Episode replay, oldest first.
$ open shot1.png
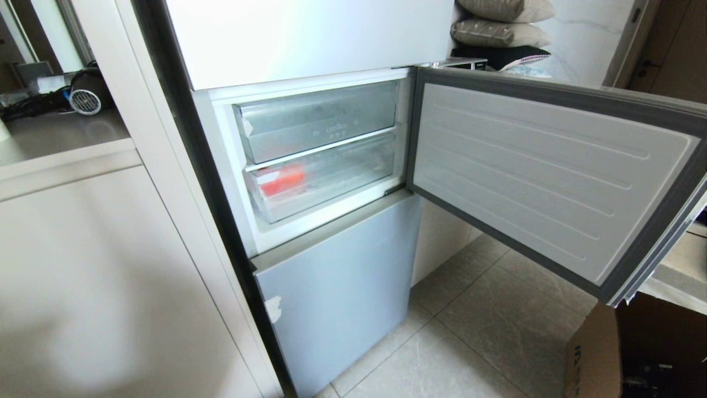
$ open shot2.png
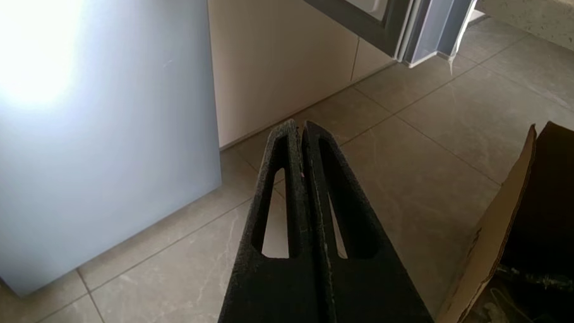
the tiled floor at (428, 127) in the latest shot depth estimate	5 feet
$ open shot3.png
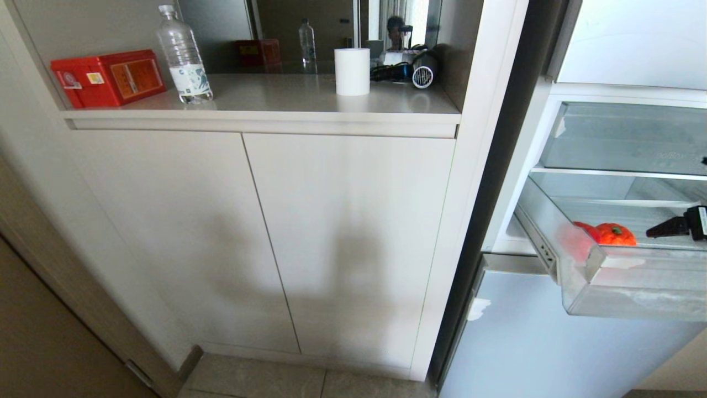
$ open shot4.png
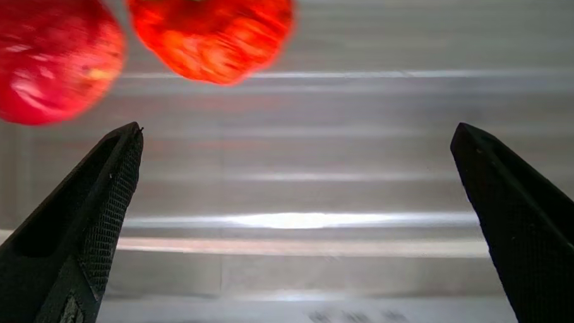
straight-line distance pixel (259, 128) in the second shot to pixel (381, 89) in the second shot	2 feet
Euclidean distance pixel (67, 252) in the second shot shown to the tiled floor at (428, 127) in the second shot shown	4 feet
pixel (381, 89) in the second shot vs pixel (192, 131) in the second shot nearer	pixel (192, 131) in the second shot
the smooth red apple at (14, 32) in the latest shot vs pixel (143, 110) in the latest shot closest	the smooth red apple at (14, 32) in the latest shot
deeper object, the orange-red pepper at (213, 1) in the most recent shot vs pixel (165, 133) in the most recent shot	pixel (165, 133) in the most recent shot
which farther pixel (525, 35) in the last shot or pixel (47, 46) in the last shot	pixel (525, 35) in the last shot
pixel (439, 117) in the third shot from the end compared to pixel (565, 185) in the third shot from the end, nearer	pixel (565, 185) in the third shot from the end
